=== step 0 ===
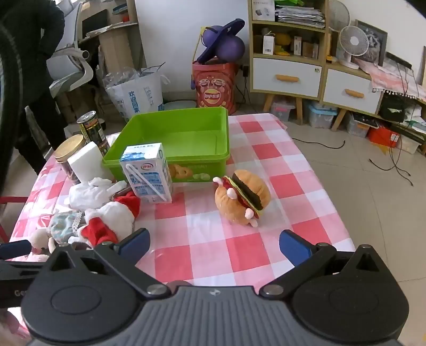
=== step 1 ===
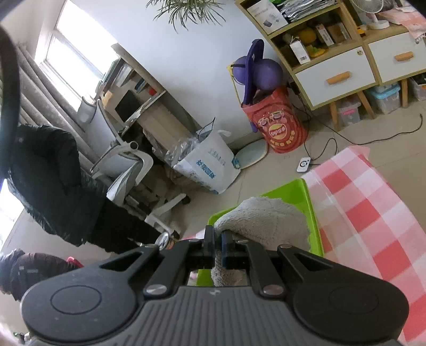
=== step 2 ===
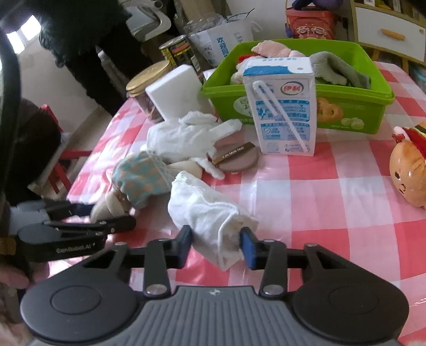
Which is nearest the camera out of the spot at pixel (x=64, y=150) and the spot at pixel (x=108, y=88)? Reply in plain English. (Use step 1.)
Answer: The spot at pixel (x=64, y=150), I think.
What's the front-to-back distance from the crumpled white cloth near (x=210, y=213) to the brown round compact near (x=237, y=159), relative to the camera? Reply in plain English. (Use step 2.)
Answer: It's 9.0 cm deeper.
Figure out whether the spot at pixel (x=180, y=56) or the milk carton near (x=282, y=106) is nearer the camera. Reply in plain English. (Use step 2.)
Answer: The milk carton near (x=282, y=106) is nearer the lens.
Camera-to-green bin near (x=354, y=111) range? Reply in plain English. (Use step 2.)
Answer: It's 17.7 cm away.
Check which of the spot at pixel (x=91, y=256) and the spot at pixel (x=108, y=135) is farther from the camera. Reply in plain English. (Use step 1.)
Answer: The spot at pixel (x=91, y=256) lies farther out.
